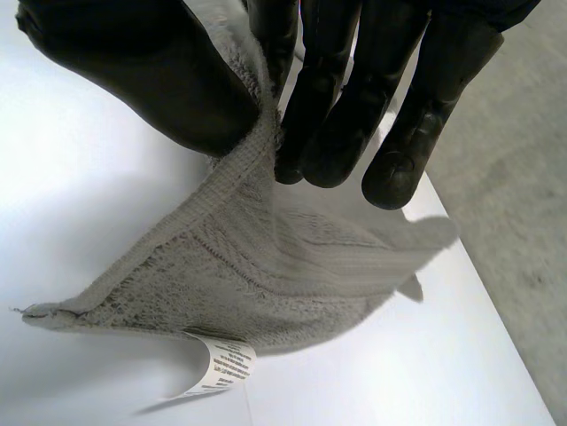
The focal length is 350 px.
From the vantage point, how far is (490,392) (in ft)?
1.41

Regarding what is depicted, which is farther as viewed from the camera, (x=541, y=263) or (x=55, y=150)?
(x=541, y=263)

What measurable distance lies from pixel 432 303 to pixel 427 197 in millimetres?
235

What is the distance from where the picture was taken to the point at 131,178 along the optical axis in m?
0.27

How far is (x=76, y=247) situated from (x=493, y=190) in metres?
0.63

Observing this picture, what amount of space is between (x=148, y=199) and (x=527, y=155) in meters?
0.60

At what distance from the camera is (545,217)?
0.54 meters

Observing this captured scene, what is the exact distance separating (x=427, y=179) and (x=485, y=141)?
11.6 cm

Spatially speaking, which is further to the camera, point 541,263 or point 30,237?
point 541,263

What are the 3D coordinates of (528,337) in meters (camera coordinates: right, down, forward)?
(0.389, 0.200, 0.542)

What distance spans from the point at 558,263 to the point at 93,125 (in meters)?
0.64

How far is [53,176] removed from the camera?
24.3cm

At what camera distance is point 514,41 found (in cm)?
60.1

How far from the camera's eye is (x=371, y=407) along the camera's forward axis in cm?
31.0

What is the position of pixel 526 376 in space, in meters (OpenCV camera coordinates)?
(0.373, 0.252, 0.523)

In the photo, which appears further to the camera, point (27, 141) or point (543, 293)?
point (543, 293)

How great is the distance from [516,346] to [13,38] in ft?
2.43

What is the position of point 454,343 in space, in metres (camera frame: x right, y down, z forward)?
(0.215, 0.164, 0.429)

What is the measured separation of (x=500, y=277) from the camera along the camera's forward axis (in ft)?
1.90

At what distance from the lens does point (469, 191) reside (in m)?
0.63

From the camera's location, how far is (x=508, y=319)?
0.56 meters
